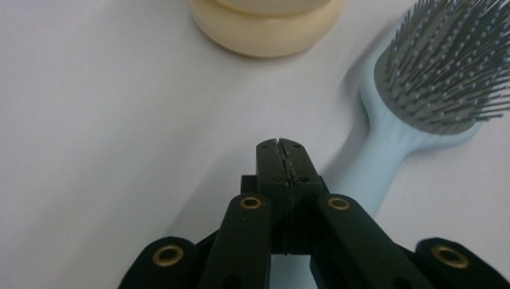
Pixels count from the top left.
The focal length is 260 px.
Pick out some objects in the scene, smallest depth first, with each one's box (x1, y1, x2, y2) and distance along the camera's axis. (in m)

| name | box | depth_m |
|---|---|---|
| light blue hairbrush | [328, 0, 510, 216] | 0.139 |
| cream round container | [189, 0, 344, 58] | 0.144 |

